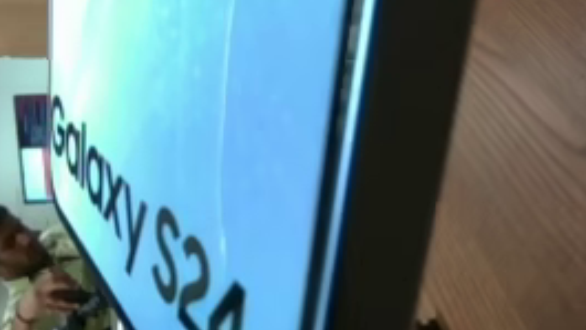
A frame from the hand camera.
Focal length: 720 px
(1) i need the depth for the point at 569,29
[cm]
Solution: Estimated at 41.0 cm.
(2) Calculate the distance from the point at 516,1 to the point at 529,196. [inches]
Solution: Estimated: 4.5 in.
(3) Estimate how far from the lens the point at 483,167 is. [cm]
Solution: Roughly 49.1 cm from the viewpoint.
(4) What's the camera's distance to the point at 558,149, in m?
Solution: The camera is 0.421 m from the point at 558,149.
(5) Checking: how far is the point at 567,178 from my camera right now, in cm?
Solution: I'd estimate 41.4 cm.
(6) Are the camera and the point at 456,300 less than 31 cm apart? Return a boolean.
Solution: False
